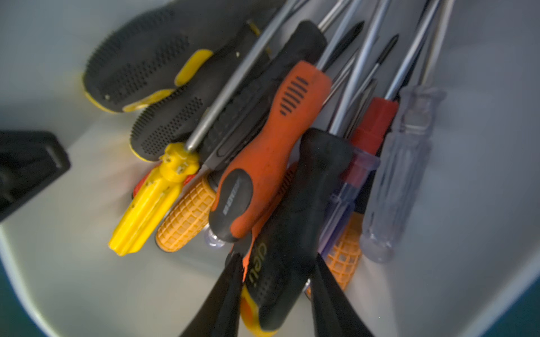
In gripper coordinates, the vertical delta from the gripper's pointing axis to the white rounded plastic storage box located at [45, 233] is 1.7 centimetres up.
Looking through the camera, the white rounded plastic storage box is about 9.3 centimetres away.
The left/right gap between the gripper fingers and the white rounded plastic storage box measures 11.5 centimetres to the left.
